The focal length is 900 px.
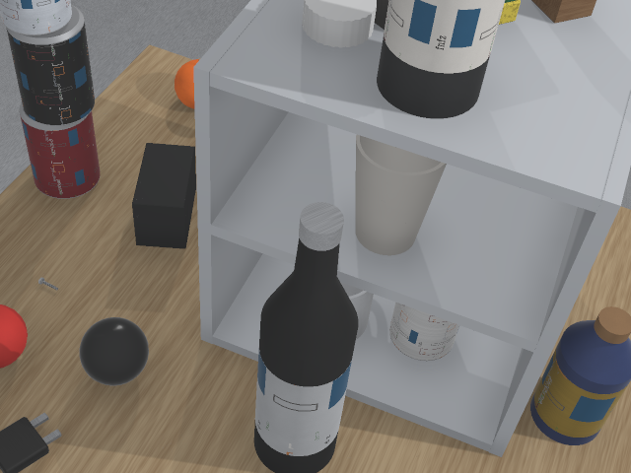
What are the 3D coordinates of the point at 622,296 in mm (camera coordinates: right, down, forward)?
(336, 65, 983)

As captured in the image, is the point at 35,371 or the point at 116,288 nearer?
the point at 35,371

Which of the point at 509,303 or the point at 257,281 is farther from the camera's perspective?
the point at 257,281

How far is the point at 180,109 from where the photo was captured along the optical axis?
3.719 ft

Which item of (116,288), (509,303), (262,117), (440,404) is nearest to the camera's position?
(509,303)

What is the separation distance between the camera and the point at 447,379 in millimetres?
876

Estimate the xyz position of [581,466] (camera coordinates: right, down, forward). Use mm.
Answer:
(248, 215, 837)

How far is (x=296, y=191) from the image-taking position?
80.4cm

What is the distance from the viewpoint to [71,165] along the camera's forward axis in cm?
97.6

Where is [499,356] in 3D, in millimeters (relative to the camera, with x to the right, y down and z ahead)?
(184, 120, 900)

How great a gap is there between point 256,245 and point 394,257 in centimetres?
11.8

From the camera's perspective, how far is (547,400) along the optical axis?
2.732ft

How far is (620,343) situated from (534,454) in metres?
0.15

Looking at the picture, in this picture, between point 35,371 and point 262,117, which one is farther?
point 35,371

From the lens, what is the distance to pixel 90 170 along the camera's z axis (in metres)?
1.00

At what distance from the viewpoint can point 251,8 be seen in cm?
70.6

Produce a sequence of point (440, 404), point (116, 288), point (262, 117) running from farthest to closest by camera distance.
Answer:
1. point (116, 288)
2. point (440, 404)
3. point (262, 117)

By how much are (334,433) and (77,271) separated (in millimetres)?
342

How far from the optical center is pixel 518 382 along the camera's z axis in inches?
30.57

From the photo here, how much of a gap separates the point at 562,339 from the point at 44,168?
0.57m

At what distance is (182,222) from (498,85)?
40.5cm

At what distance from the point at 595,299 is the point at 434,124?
43.7 centimetres

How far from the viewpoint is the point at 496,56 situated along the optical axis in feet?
2.26
